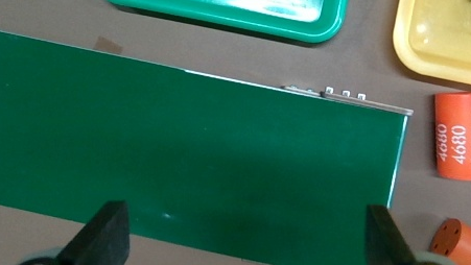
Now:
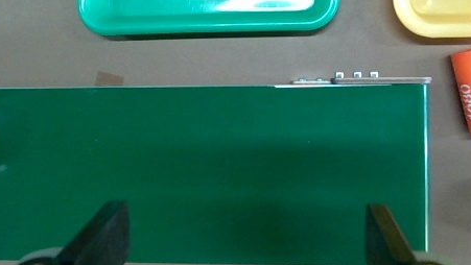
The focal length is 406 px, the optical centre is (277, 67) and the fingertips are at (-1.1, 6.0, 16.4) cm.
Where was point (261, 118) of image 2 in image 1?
[248, 114]
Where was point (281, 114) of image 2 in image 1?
[267, 114]
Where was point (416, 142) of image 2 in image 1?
[386, 168]
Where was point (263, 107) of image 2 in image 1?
[252, 105]
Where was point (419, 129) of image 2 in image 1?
[392, 157]
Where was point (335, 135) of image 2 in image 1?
[314, 145]
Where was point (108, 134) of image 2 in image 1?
[98, 98]
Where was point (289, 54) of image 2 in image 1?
[285, 61]
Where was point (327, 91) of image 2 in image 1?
[315, 102]
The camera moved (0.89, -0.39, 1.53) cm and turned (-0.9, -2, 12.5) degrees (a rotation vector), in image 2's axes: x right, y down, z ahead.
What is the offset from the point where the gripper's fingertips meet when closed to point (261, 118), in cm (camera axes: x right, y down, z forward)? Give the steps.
Match in image 1: (248, 114)
Lens distortion: small
With the camera's turn undone = (248, 114) rotated by (0.9, 2, -12.5) degrees = (272, 111)
Disparity in x = 272 − 261 = 11 px
Pixels from centre = 272 − 277 = -5 px
Depth = (focal length × move right − pixels from centre × move ahead) ÷ disparity = (406 × 0.89 − (-5) × 1.53) ÷ 11 = (361.34 − (-7.65)) ÷ 11 = 368.99 ÷ 11 = 33.5 cm
Right of the camera = (x − centre x) × depth ÷ focal length = (261 − 277) × 33.5 ÷ 406 = -1.3 cm
Down from the camera = (y − centre y) × depth ÷ focal length = (118 − 67) × 33.5 ÷ 406 = 4.2 cm
From the fingertips = (right, down, depth) − fingertips = (-1.3, 4.2, 33.5) − (-1.1, 6.0, 16.4) = (-0.2, -1.8, 17.1) cm
Between the fingers? no
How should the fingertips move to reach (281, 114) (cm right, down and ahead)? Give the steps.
Match in image 1: (267, 114)
Lens distortion: small
With the camera's turn undone = (267, 114) rotated by (0.9, 2, -12.5) degrees = (291, 107)
Disparity in x = 291 − 281 = 10 px
Pixels from centre = 291 − 277 = 14 px
Depth = (focal length × move right − pixels from centre × move ahead) ÷ disparity = (406 × 0.89 − 14 × 1.53) ÷ 10 = (361.34 − 21.42) ÷ 10 = 339.92 ÷ 10 = 34.0 cm
Right of the camera = (x − centre x) × depth ÷ focal length = (281 − 277) × 34.0 ÷ 406 = 0.3 cm
Down from the camera = (y − centre y) × depth ÷ focal length = (114 − 67) × 34.0 ÷ 406 = 3.9 cm
From the fingertips = (right, down, depth) − fingertips = (0.3, 3.9, 34.0) − (-1.1, 6.0, 16.4) = (1.4, -2.1, 17.6) cm
Between the fingers? no
